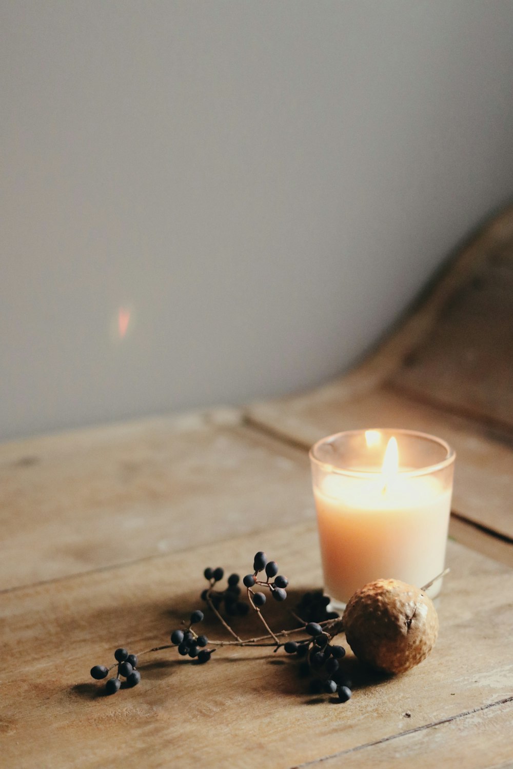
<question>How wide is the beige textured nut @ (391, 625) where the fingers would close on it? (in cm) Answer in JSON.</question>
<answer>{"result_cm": 4.0}</answer>
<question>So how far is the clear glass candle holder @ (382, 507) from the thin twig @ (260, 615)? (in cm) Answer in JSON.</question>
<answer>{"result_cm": 7.4}</answer>
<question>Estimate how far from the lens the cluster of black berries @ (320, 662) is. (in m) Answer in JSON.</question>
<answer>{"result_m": 0.520}</answer>
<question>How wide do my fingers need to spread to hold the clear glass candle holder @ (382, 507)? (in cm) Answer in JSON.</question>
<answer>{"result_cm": 6.2}</answer>
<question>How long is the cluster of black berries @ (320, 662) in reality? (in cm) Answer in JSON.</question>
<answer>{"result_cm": 3.6}</answer>
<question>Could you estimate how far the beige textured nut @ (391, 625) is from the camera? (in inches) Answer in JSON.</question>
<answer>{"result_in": 19.8}</answer>
